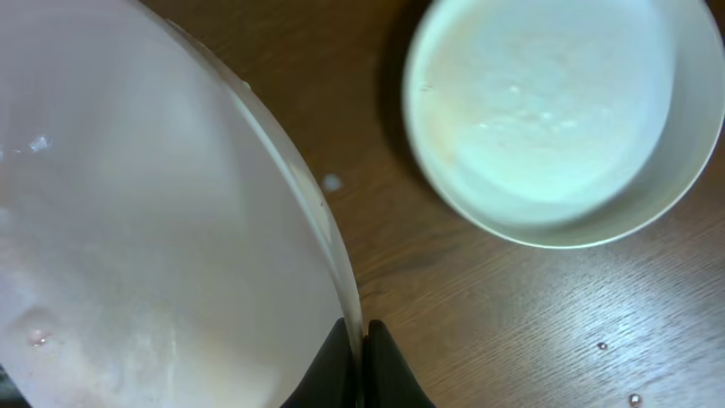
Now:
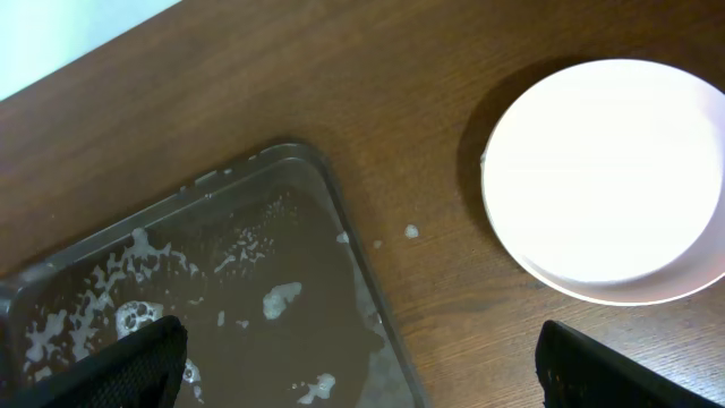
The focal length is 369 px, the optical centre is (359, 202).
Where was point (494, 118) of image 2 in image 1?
[414, 19]
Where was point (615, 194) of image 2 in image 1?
[566, 99]
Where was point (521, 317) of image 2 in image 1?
[475, 263]
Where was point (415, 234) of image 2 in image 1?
[337, 184]
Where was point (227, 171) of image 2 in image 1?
hidden
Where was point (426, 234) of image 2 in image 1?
[350, 183]
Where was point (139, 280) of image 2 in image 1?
out of view
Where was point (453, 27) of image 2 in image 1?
out of view
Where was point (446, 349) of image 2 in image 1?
[395, 317]
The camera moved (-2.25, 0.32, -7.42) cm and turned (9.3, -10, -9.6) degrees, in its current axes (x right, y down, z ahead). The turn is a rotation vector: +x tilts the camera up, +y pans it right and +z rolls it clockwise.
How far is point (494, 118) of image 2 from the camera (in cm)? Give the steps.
Match in image 1: (414, 19)
Lens distortion: small
With the camera's turn undone = (414, 19) rotated by (-9.3, 10, 9.6) degrees = (501, 98)
Disparity in y = 98 - 118 = -20 px
Pixels from centre = 98 - 202 = -104 px
Depth = (focal length * move down - pixels from centre * move ahead) / disparity = (369 * 0.32 - (-104) * (-7.42)) / (-20) = (118.08 - 771.68) / (-20) = -653.6 / (-20) = 32.7 cm
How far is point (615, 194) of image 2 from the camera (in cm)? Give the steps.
Match in image 1: (566, 99)
Lens distortion: small
With the camera's turn undone = (566, 99) rotated by (-9.3, 10, 9.6) degrees = (665, 197)
Disparity in x = 665 - 615 = 50 px
Pixels from centre = 665 - 359 = 306 px
Depth = (focal length * move right - pixels from centre * move ahead) / disparity = (369 * (-2.25) - 306 * (-7.42)) / 50 = (-830.25 - (-2270.52)) / 50 = 1440.27 / 50 = 28.8 cm
